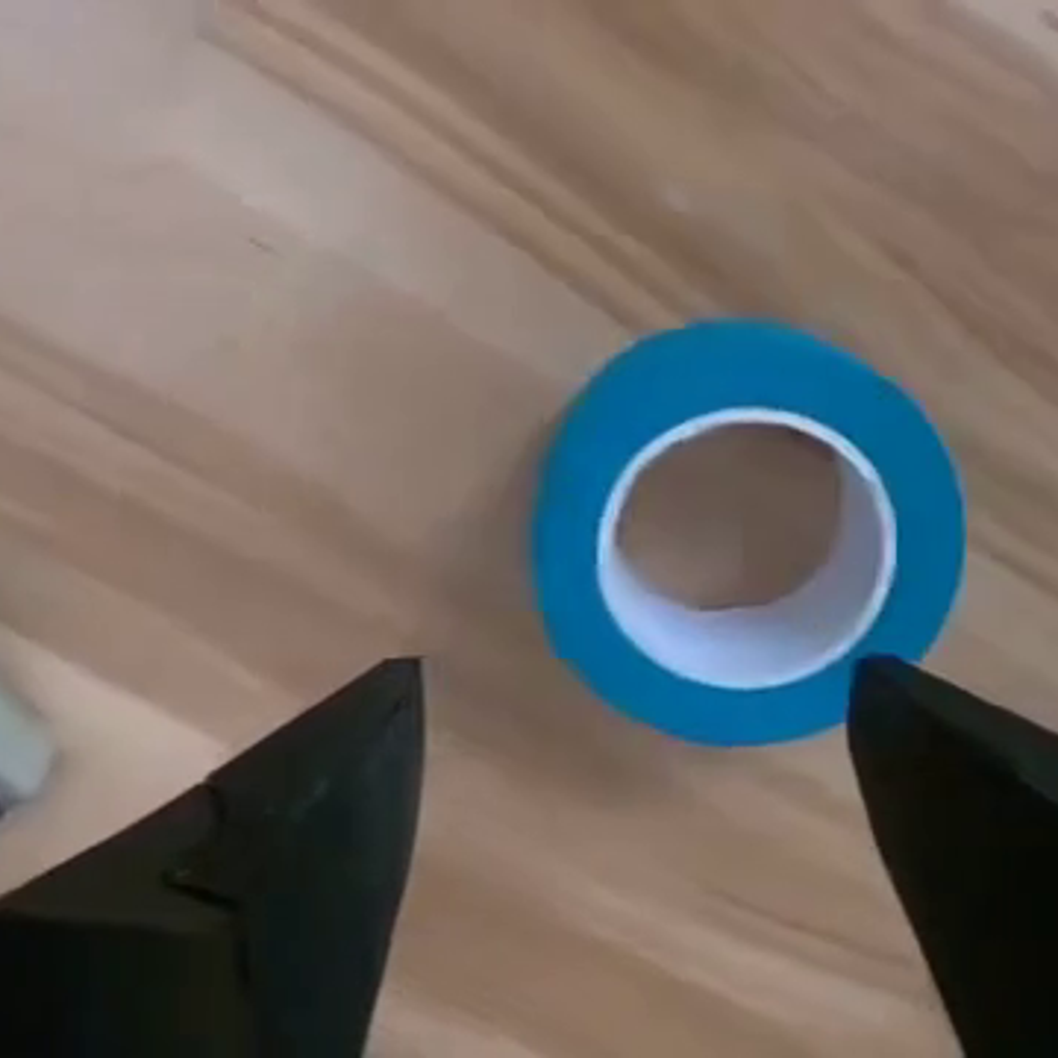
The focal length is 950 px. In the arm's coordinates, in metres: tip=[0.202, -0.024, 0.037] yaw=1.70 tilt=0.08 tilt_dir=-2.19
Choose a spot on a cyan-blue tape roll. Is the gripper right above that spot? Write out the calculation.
Cyan-blue tape roll: at (747, 530)
Spot straight below the gripper: (642, 572)
Offset right in the picture ≈ 0.018 m
Offset up in the picture ≈ 0.003 m
Picture right, in the arm's axes = (cos(yaw), sin(yaw)) = (cos(1.70), sin(1.70)) = (-0.129, 0.992)
Picture up, in the arm's axes = (-sin(yaw), cos(yaw)) = (-0.992, -0.129)
Move = offset right × picture right + offset up × picture up = 0.018 × (-0.129, 0.992) + 0.003 × (-0.992, -0.129) = (-0.005, 0.017) m
New position = tip + move = (0.202, -0.024) + (-0.005, 0.017) = (0.197, -0.007) m
Length of the move = √((-0.005)² + 0.017²) = 0.018 m
Lined up (within 0.02 m)? 0.018 < 0.02, so yes
